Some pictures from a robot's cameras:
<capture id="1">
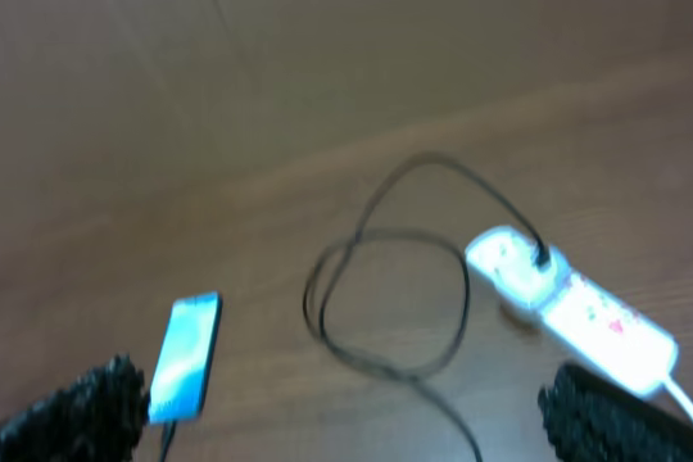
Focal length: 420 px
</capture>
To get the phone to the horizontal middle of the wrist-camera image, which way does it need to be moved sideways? right
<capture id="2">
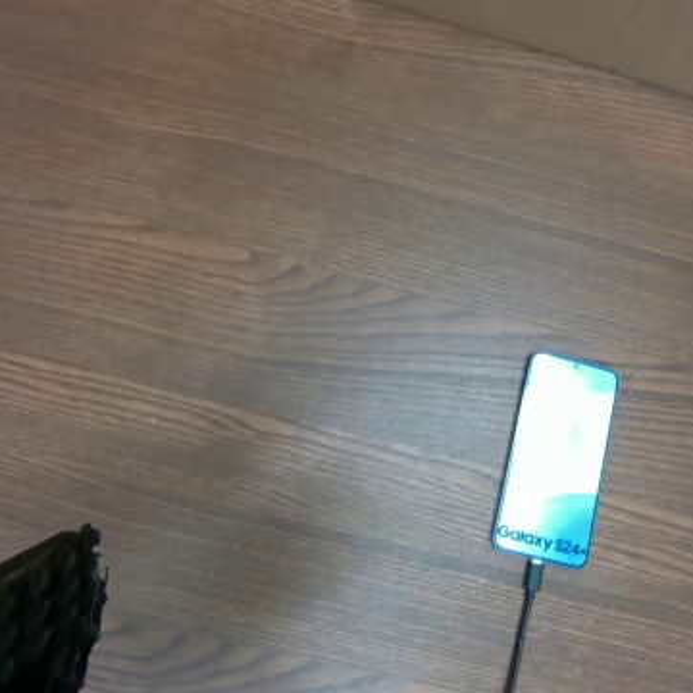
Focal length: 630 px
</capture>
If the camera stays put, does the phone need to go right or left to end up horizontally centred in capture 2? left
